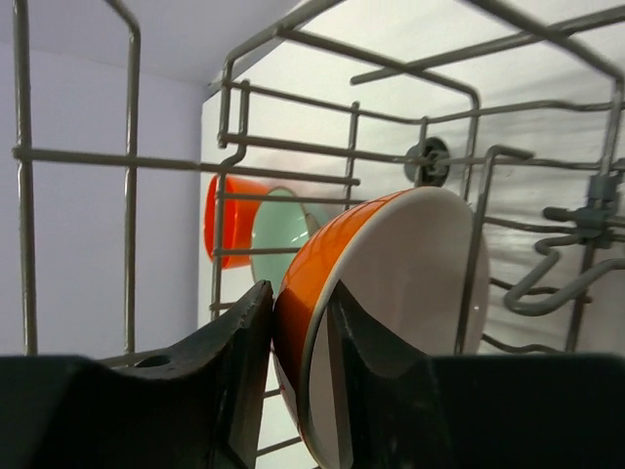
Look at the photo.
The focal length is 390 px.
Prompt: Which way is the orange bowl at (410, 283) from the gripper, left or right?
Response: Right

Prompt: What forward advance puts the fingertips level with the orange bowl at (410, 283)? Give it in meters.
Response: 0.025 meters

